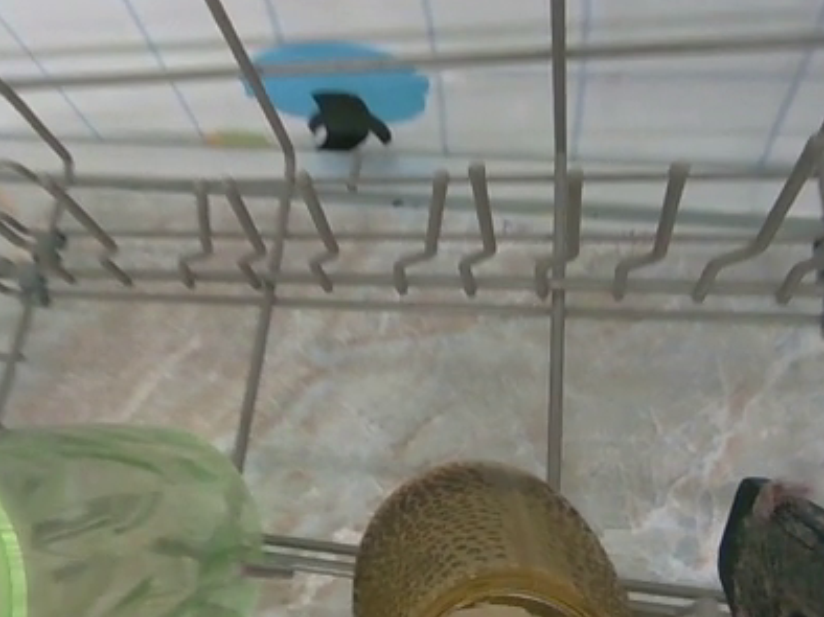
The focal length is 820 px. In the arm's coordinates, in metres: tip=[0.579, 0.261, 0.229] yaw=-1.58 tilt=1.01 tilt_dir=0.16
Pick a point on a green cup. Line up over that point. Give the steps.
Green cup: at (49, 563)
Spot straight below the gripper: (436, 609)
Error right in the image ≈ -0.067 m
Error up in the image ≈ 0.005 m
Image right, in the arm's axes = (cos(yaw), sin(yaw)) = (cos(-1.58), sin(-1.58)) = (-0.009, -1.000)
Image up, in the arm's axes = (-sin(yaw), cos(yaw)) = (1.000, -0.009)
Move = error right × image right + error up × image up = -0.067 × (-0.009, -1.000) + 0.005 × (1.000, -0.009) = (0.006, 0.067) m
Target = tip + move = (0.579, 0.261) + (0.006, 0.067) = (0.585, 0.328) m
Length of the move = √(0.006² + 0.067²) = 0.067 m
Lined up before moving (within 0.02 m)? 0.067 ≥ 0.02, so no
